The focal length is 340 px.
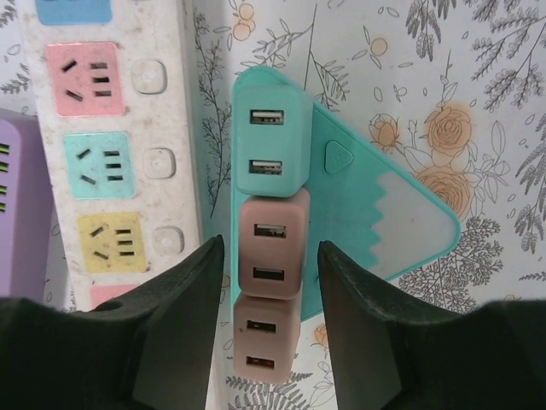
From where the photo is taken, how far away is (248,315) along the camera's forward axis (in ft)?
0.441

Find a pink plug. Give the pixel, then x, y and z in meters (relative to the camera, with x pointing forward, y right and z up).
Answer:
(273,248), at (0.128, 0.000, -0.017)

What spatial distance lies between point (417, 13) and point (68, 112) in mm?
192

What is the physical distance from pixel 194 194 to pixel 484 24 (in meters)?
0.186

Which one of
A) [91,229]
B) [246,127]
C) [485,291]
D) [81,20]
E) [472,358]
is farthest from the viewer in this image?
[485,291]

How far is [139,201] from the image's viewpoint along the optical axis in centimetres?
17.6

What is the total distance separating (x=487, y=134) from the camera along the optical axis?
0.658ft

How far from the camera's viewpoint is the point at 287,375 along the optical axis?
140mm

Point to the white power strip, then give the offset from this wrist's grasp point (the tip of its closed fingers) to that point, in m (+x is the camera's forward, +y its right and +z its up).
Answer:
(119,171), offset (0.023, -0.078, 0.036)

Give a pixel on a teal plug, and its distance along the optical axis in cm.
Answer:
(269, 141), 12.1 cm

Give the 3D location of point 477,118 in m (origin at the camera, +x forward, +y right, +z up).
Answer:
(0.198, 0.121, 0.051)

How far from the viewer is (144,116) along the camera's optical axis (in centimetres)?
16.6

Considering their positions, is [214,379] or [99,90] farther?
[214,379]

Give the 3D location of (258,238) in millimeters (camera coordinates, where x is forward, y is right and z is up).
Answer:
(128, -6, -13)

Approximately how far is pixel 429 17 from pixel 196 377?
208mm

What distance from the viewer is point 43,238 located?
0.672 ft

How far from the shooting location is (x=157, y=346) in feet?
0.216

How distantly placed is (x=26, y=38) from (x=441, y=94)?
0.219 m

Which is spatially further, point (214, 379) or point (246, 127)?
point (214, 379)

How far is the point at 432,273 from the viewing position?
222 millimetres

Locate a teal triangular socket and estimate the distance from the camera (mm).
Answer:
[384,205], 163 mm
